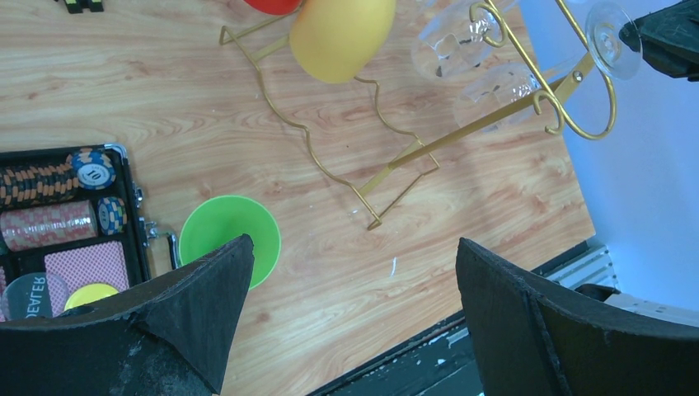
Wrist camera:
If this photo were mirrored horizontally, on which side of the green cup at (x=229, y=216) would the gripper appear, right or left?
left
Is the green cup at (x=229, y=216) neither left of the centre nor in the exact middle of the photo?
no
